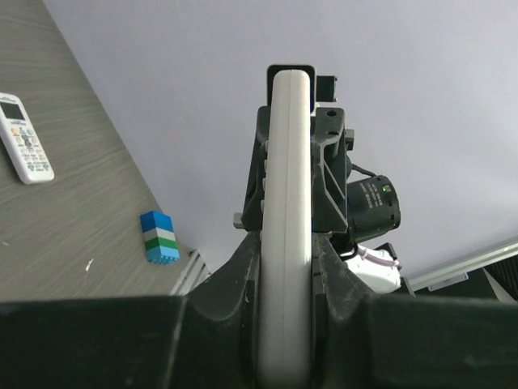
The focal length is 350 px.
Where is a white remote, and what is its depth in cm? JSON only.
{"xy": [8, 113], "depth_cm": 47.8}
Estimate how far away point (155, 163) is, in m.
0.802
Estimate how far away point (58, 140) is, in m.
0.580
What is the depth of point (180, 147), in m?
0.793
